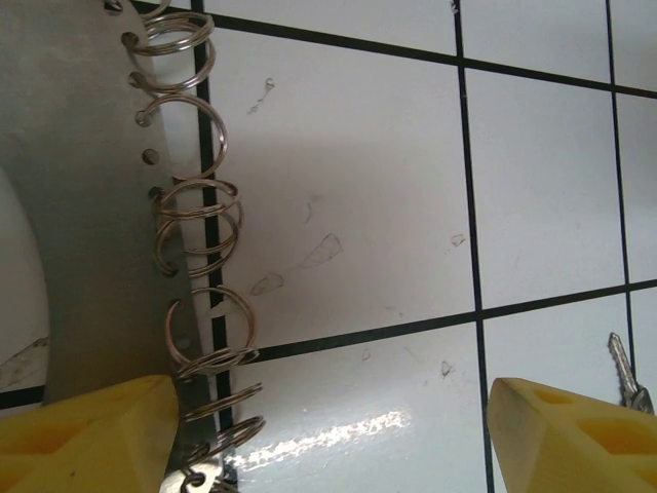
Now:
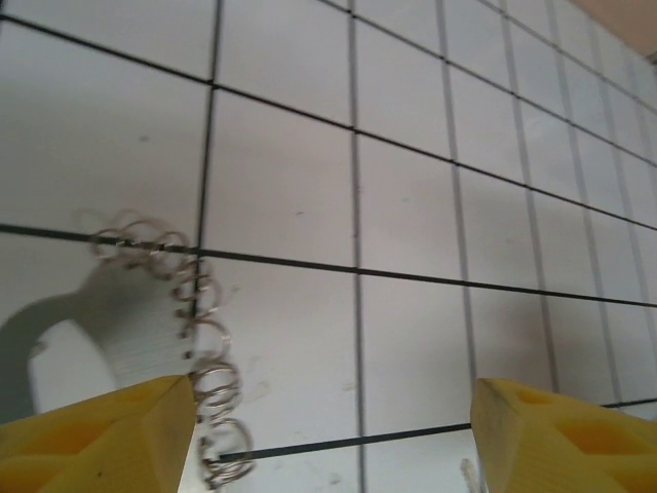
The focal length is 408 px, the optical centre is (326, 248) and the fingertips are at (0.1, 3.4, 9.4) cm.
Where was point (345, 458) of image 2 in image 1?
[459, 340]
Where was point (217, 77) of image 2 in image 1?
out of view
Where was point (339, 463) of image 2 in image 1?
[451, 348]
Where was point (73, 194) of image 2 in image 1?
out of view
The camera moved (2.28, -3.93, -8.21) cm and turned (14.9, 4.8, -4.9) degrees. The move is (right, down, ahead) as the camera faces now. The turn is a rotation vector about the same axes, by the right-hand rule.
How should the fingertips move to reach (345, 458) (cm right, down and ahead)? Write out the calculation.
In image 1: (459, 340)
Lens distortion: small
With the camera's turn undone = (459, 340) rotated by (-14.9, -4.8, 4.9) degrees = (420, 468)
Parallax in x = 420 - 345 = 75 px
Pixels from centre = 420 - 326 = 94 px
Depth = (focal length * move right - pixels from centre * move ahead) / parallax = (408 * 2.28 - 94 * (-8.21)) / 75 = (930.24 - (-771.74)) / 75 = 1701.98 / 75 = 22.7 cm
Right of the camera = (x - centre x) * depth / focal length = (345 - 326) * 22.7 / 408 = 1.1 cm
Down from the camera = (y - centre y) * depth / focal length = (458 - 248) * 22.7 / 408 = 11.7 cm
From the fingertips = (right, down, depth) - fingertips = (1.1, 11.7, 22.7) - (0.1, 3.4, 9.4) = (1.0, 8.3, 13.3) cm
Would closing now pinch that exact spot? no
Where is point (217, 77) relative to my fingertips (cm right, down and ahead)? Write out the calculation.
In image 1: out of view, so can't triangulate
Depth by eye: about 23.7 cm
Right of the camera = (x - centre x) * depth / focal length = (217 - 326) * 23.7 / 408 = -6.3 cm
Down from the camera = (y - centre y) * depth / focal length = (77 - 248) * 23.7 / 408 = -9.9 cm
From the fingertips = (right, down, depth) - fingertips = (-6.3, -9.9, 23.7) - (0.1, 3.4, 9.4) = (-6.4, -13.3, 14.3) cm
Would closing now pinch that exact spot? no
